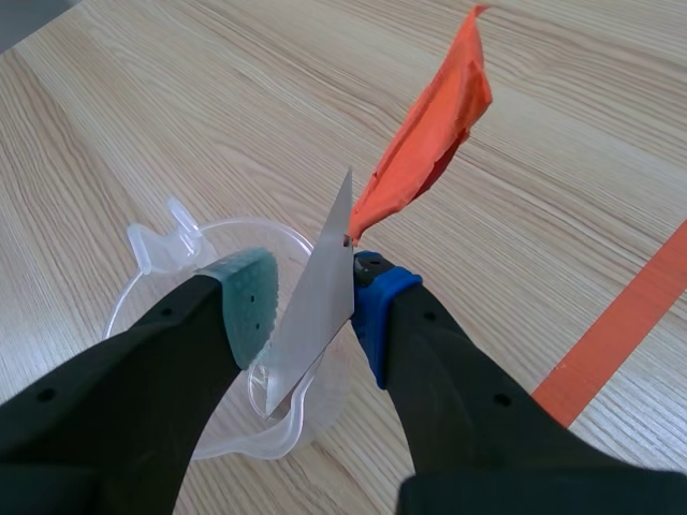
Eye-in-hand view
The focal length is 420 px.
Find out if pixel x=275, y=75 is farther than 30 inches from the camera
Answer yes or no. no
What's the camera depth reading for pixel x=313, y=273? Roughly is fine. approximately 4 inches
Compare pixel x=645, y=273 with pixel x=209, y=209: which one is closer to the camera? pixel x=645, y=273
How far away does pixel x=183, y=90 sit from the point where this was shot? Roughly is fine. approximately 15 inches
